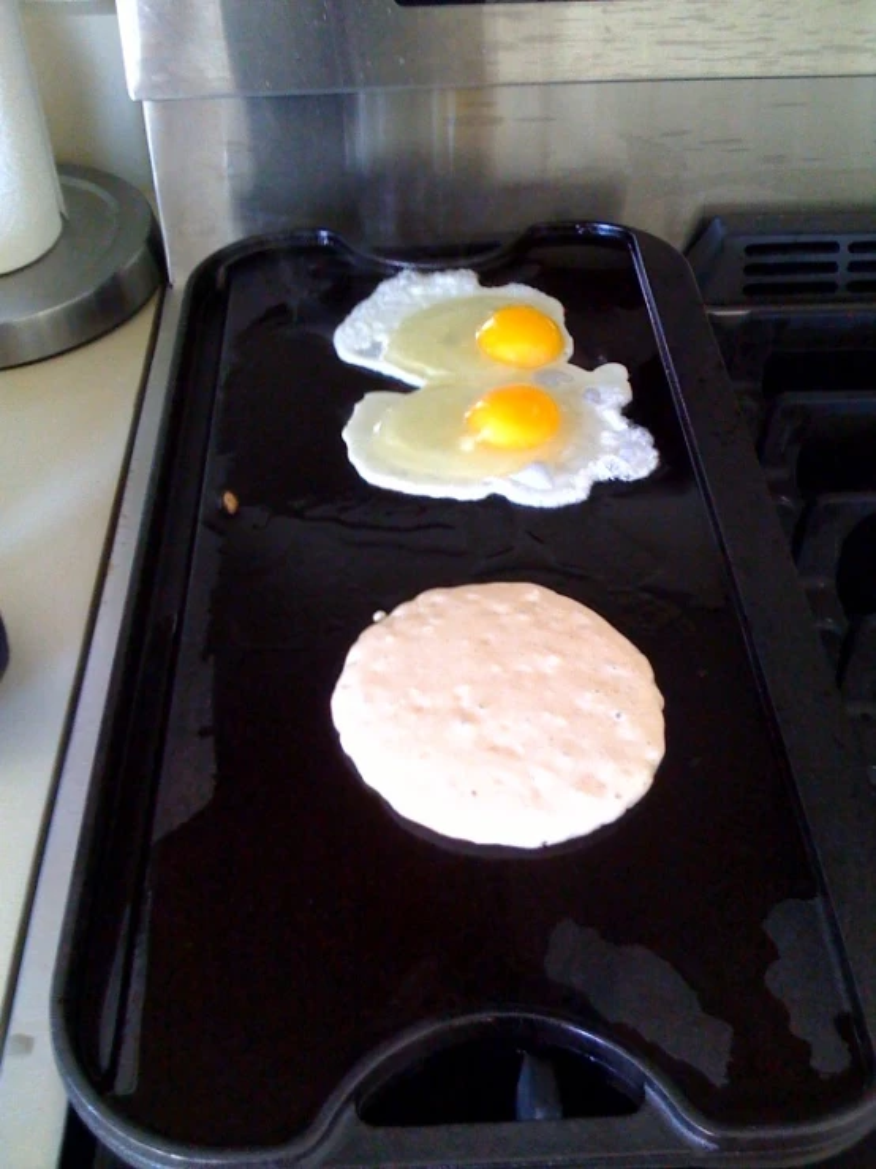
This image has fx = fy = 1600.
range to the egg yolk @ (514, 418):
27.0 inches.
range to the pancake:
23.3 inches.
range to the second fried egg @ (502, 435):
27.0 inches.
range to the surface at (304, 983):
20.8 inches.
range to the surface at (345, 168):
30.4 inches.
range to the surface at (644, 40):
28.6 inches.
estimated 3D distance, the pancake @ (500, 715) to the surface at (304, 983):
4.9 inches.
